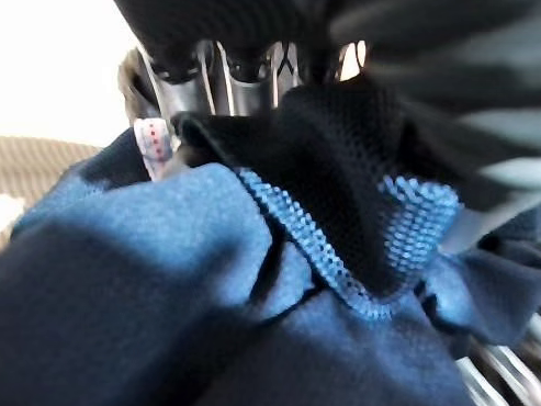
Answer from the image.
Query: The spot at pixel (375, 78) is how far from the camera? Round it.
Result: 6 cm
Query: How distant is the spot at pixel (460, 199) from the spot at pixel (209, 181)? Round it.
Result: 5 cm
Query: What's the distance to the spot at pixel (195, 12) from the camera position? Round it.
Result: 7 cm
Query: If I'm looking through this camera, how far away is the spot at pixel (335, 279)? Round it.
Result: 6 cm
